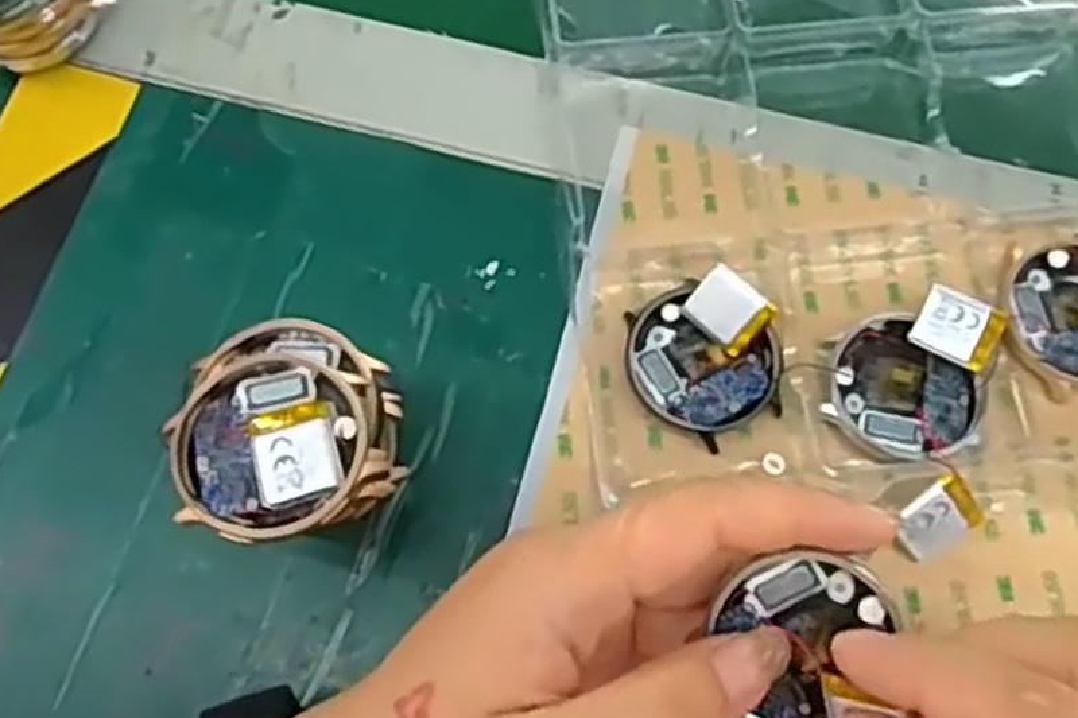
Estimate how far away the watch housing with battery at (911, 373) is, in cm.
30.8
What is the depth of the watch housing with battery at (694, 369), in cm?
31.1
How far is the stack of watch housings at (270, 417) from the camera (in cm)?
28.1
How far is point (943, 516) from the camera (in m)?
0.289
